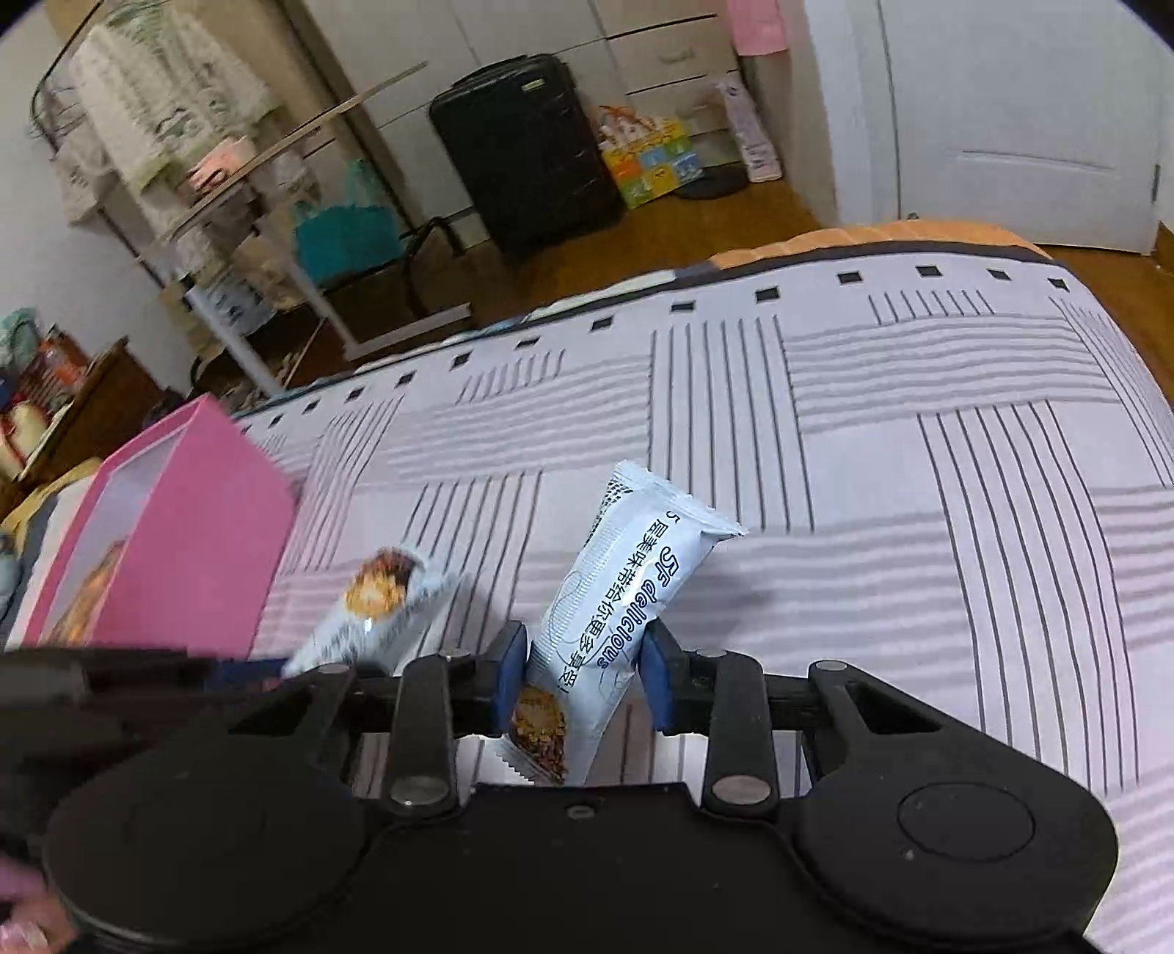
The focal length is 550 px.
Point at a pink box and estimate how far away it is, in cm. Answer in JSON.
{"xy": [202, 508], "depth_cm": 28.2}
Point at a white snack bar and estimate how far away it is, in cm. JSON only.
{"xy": [654, 534], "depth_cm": 13.1}
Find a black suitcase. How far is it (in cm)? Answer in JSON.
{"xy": [511, 124], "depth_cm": 110.0}
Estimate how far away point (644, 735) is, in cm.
18.1
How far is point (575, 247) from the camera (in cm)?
135.3
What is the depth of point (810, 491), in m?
0.212
